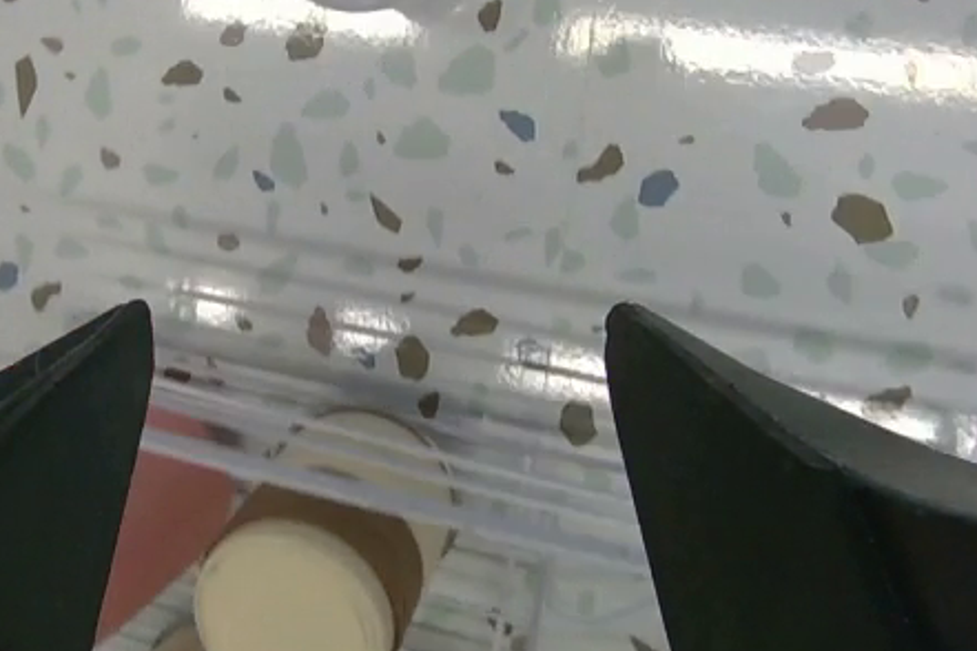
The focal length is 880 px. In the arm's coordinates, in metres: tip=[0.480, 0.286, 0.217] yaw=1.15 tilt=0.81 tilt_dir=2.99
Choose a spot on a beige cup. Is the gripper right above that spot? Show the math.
Beige cup: at (311, 583)
Going straight down, the gripper lands at: (523, 216)
Gap right in the image ≈ -0.047 m
Gap up in the image ≈ -0.102 m
Image right, in the arm's axes = (cos(yaw), sin(yaw)) = (cos(1.15), sin(1.15)) = (0.408, 0.913)
Image up, in the arm's axes = (-sin(yaw), cos(yaw)) = (-0.913, 0.408)
Move = gap right · image right + gap up · image up = -0.047 · (0.408, 0.913) + (-0.102) · (-0.913, 0.408) = (0.074, -0.085) m
New position = tip + move = (0.480, 0.286) + (0.074, -0.085) = (0.554, 0.201) m
Length of the move = √(0.074² + (-0.085)²) = 0.113 m
Lined up (within 0.02 m)? 0.113 ≥ 0.02, so no
